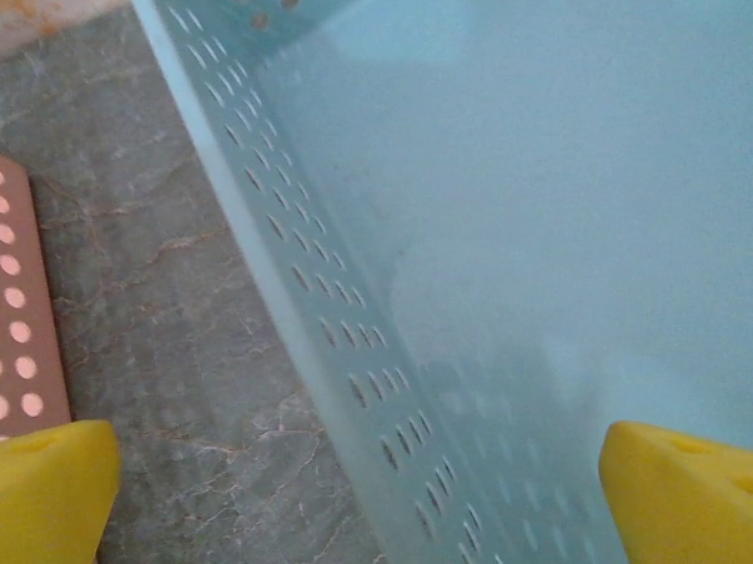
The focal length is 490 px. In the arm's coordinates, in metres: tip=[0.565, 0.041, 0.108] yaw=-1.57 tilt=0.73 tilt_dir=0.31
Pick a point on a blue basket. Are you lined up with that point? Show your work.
Blue basket: pixel (480, 170)
Spot straight below the gripper: (361, 443)
Gap right in the picture ~ 0.024 m
Gap up in the picture ~ 0.087 m
Picture right, in the arm's axes = (cos(yaw), sin(yaw)) = (cos(-1.57), sin(-1.57)) = (0.001, -1.000)
Picture up, in the arm's axes = (-sin(yaw), cos(yaw)) = (1.000, 0.001)
Move = gap right * picture right + gap up * picture up = 0.024 * (0.001, -1.000) + 0.087 * (1.000, 0.001) = (0.087, -0.024) m
Goal = tip + move = (0.565, 0.041) + (0.087, -0.024) = (0.652, 0.017) m
Distance to move = sqrt(0.087**2 + (-0.024)**2) = 0.090 m
Lined up (within 0.02 m)? 0.090 >= 0.02, so no
